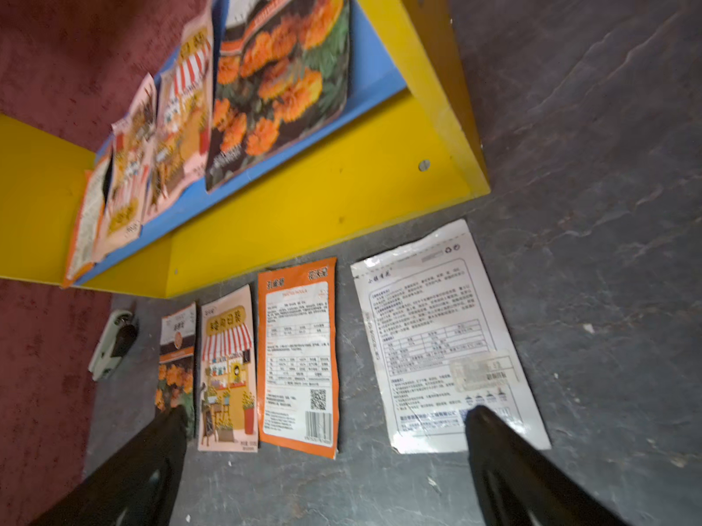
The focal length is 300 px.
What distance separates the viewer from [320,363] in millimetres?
285

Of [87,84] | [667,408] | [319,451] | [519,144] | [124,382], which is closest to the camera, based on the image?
[667,408]

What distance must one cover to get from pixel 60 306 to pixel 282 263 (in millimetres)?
656

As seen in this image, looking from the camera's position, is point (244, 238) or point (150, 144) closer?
point (150, 144)

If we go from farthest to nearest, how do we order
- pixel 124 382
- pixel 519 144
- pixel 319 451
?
pixel 124 382, pixel 319 451, pixel 519 144

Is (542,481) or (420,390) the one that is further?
(420,390)

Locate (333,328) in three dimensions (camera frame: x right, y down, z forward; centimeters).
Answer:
(-1.9, 5.8, 28.4)

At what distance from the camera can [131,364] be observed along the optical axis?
519 millimetres

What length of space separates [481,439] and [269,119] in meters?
0.16

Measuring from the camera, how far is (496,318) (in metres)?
0.22

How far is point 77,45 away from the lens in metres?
0.40

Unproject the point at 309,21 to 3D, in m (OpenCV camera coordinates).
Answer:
(-0.024, -0.127, 0.162)

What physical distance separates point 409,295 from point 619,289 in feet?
0.41

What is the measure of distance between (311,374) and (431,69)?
0.817 feet

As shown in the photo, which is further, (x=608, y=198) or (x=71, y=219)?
(x=71, y=219)

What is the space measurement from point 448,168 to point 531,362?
0.465ft

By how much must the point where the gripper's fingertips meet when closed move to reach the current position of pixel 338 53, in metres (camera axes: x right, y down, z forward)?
(0.003, -0.142, 0.044)

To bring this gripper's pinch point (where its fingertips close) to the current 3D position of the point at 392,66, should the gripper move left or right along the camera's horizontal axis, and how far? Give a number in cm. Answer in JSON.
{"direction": "right", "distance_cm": 2.7}

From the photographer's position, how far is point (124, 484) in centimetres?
6.4

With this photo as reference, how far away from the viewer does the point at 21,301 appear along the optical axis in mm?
563

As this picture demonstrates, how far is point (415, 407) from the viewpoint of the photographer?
0.23m

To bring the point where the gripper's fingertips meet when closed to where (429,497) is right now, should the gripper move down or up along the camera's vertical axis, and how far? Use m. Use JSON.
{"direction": "down", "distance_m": 0.104}

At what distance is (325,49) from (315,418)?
0.27 meters

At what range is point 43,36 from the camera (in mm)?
379

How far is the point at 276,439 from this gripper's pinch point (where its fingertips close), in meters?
0.24

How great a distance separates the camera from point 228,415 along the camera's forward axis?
13.44 inches

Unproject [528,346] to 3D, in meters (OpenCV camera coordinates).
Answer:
(0.113, 0.050, 0.205)
